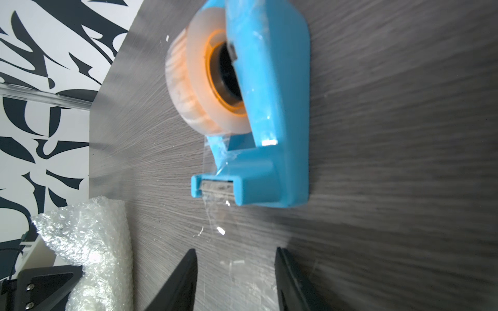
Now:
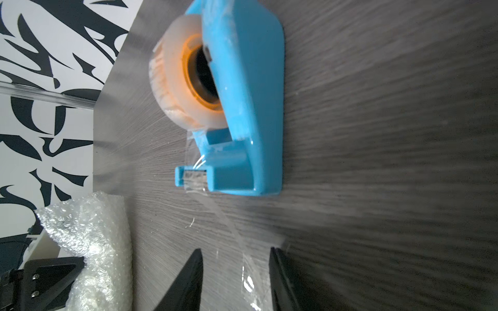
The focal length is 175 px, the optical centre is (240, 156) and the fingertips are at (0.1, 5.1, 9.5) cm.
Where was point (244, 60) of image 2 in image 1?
[276, 58]
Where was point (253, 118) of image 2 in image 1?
[282, 122]
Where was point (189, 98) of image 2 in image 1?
[211, 99]
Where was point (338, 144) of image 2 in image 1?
[377, 152]
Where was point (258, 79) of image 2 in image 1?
[288, 79]
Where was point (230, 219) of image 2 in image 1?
[246, 230]
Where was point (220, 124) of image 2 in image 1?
[241, 129]
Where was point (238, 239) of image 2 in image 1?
[255, 251]
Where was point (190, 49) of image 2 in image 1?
[212, 46]
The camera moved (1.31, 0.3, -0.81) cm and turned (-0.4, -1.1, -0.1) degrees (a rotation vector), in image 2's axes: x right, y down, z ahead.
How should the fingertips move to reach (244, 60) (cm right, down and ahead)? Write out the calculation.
In image 1: (276, 58)
Lens distortion: small
Without the rotation = (276, 58) rotated by (0.4, 1.1, 0.1) degrees = (280, 56)
Parallax in x = 280 - 244 = 36 px
Pixels from centre = 280 - 240 = 40 px
Depth = (focal length × move right - pixels from centre × move ahead) / parallax = (175 × 1.31 - 40 × (-0.81)) / 36 = (229.25 - (-32.4)) / 36 = 261.65 / 36 = 7.3 cm
Right of the camera ≈ 0.1 cm
Down from the camera ≈ -3.7 cm
Offset = (right, down, depth) - fingertips = (0.1, -3.7, 7.3) - (0.1, 5.1, 9.5) = (0.0, -8.8, -2.2) cm
Between the fingers? no
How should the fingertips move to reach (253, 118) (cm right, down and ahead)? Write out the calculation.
In image 1: (282, 122)
Lens distortion: small
Without the rotation = (282, 122) rotated by (0.4, 1.1, 0.1) degrees = (286, 121)
Parallax in x = 286 - 253 = 33 px
Pixels from centre = 286 - 240 = 46 px
Depth = (focal length × move right - pixels from centre × move ahead) / parallax = (175 × 1.31 - 46 × (-0.81)) / 33 = (229.25 - (-37.26)) / 33 = 266.51 / 33 = 8.1 cm
Right of the camera = (x - centre x) × depth / focal length = (253 - 240) × 8.1 / 175 = 0.6 cm
Down from the camera = (y - centre y) × depth / focal length = (118 - 156) × 8.1 / 175 = -1.8 cm
Offset = (right, down, depth) - fingertips = (0.6, -1.8, 8.1) - (0.1, 5.1, 9.5) = (0.5, -6.9, -1.4) cm
Between the fingers? no
